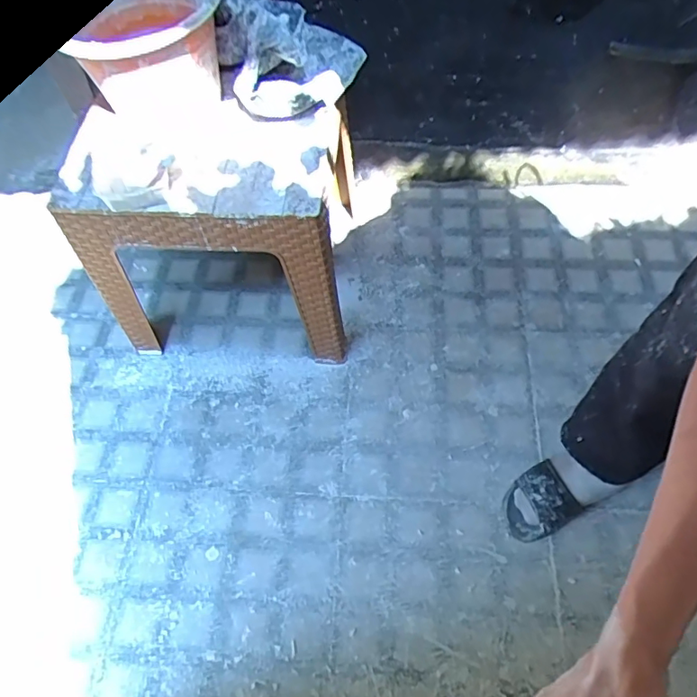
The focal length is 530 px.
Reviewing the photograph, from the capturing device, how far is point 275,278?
4.257 feet

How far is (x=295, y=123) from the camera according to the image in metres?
0.935

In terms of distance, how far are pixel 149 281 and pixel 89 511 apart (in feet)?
1.802

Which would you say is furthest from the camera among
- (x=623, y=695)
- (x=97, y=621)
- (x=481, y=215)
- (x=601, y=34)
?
(x=481, y=215)

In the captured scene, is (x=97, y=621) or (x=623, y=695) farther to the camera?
(x=97, y=621)

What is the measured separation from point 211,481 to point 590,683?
0.831 meters

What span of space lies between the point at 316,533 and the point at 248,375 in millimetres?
374

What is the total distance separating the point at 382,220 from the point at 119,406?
2.641ft

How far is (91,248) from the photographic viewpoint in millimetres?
886

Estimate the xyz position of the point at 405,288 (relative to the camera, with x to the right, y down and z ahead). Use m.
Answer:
(0.143, -0.149, 1.309)

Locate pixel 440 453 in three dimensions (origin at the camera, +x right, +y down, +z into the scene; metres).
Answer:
(0.192, 0.219, 1.094)

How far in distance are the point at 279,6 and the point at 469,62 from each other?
20.01 inches

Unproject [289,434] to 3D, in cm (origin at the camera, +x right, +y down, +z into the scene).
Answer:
(-12.5, 18.2, 110.9)

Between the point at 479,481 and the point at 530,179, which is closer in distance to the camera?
the point at 479,481

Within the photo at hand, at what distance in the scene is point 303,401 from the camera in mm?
1148

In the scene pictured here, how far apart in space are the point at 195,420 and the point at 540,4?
3.601 ft

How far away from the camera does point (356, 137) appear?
129.6 cm

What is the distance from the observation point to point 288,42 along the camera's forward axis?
841 mm

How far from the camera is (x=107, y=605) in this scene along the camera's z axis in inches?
37.06

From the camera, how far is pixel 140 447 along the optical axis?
108.3 centimetres

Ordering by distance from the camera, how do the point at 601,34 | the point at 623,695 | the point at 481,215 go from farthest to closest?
the point at 481,215
the point at 601,34
the point at 623,695

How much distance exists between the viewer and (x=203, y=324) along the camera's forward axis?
123.7 centimetres

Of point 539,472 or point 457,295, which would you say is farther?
point 457,295
